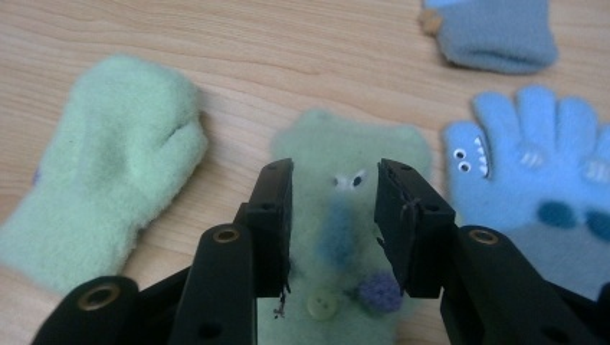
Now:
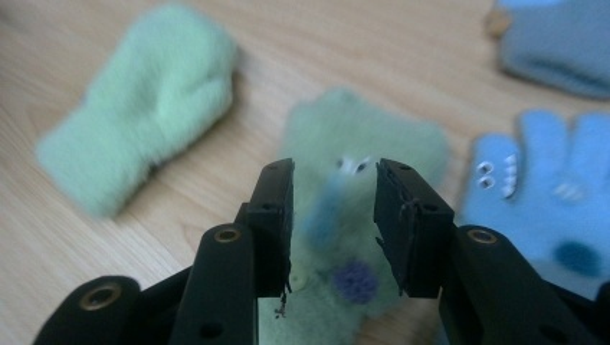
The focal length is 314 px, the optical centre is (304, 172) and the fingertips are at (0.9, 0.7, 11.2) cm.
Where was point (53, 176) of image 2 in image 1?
[25, 271]
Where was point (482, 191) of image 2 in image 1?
[463, 176]
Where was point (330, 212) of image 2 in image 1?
[343, 232]
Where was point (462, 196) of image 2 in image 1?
[447, 184]
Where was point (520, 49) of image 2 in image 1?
[460, 42]
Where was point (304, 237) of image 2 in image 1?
[324, 261]
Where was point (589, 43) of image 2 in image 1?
[510, 29]
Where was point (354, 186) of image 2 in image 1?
[357, 201]
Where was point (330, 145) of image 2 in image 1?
[322, 166]
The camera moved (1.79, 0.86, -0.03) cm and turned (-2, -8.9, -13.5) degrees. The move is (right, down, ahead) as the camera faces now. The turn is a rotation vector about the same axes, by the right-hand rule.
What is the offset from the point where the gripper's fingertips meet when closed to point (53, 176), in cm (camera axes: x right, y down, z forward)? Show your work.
Same point in image 1: (25, 271)
Lens distortion: small
Corrected for the turn = (25, 271) rotated by (2, 8.9, 13.5) degrees = (92, 194)
Parallax in x = 92 - 53 = 39 px
Pixels from centre = 92 - 304 = -212 px
Depth = (focal length · move right - pixels from centre · move ahead) / parallax = (314 · 1.79 - (-212) · (-0.03)) / 39 = (562.06 - 6.36) / 39 = 555.7 / 39 = 14.2 cm
Right of the camera = (x - centre x) · depth / focal length = (53 - 304) · 14.2 / 314 = -11.4 cm
Down from the camera = (y - centre y) · depth / focal length = (176 - 172) · 14.2 / 314 = 0.2 cm
From the fingertips = (right, down, depth) - fingertips = (-11.4, 0.2, 14.2) - (0.9, 0.7, 11.2) = (-12.3, -0.5, 3.0) cm
Is that point where the fingertips would close? no
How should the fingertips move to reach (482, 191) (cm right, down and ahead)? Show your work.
Same point in image 1: (463, 176)
Lens distortion: small
Corrected for the turn = (463, 176) rotated by (2, 8.9, 13.5) degrees = (524, 212)
Parallax in x = 524 - 482 = 42 px
Pixels from centre = 524 - 304 = 220 px
Depth = (focal length · move right - pixels from centre · move ahead) / parallax = (314 · 1.79 - 220 · (-0.03)) / 42 = (562.06 - (-6.6)) / 42 = 568.66 / 42 = 13.5 cm
Right of the camera = (x - centre x) · depth / focal length = (482 - 304) · 13.5 / 314 = 7.7 cm
Down from the camera = (y - centre y) · depth / focal length = (191 - 172) · 13.5 / 314 = 0.8 cm
From the fingertips = (right, down, depth) - fingertips = (7.7, 0.8, 13.5) - (0.9, 0.7, 11.2) = (6.8, 0.1, 2.3) cm
Is that point where the fingertips would close? no
